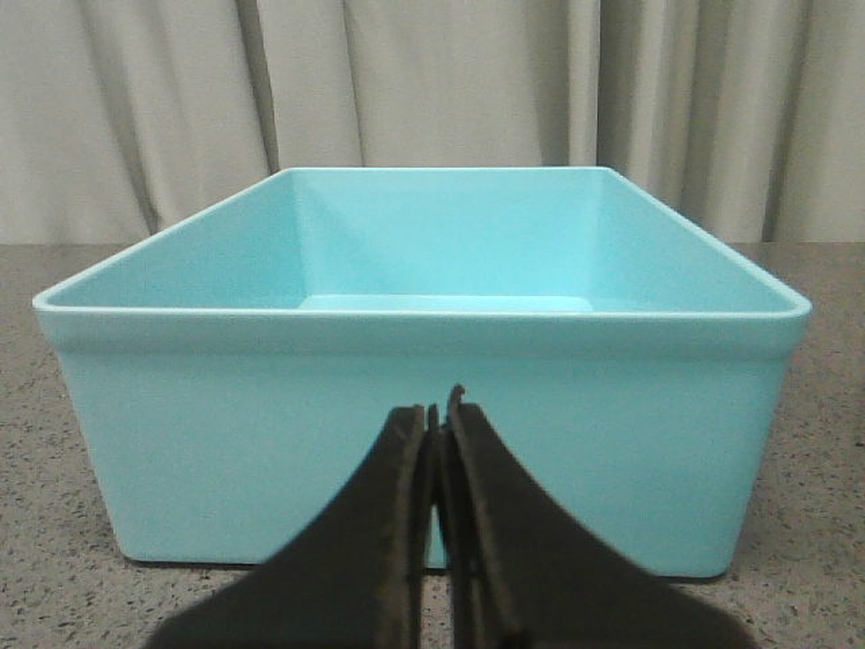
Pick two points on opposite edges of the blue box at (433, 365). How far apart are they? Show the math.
True size ≈ 22.0 cm
Opposite edges: (58, 355), (782, 375)
Size in pixels = √((782 − 58)² + (375 − 355)²) = 724 px
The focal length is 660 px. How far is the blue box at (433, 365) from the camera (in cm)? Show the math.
Depth = focal length × true size ÷ size in pixels = 660 × 22.0 ÷ 724 = 20.1 cm
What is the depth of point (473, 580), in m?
0.084
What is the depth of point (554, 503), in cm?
8.2
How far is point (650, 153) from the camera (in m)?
0.669
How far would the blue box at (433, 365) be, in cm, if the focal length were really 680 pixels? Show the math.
Depth = focal length × true size ÷ size in pixels = 680 × 22.0 ÷ 724 = 20.7 cm
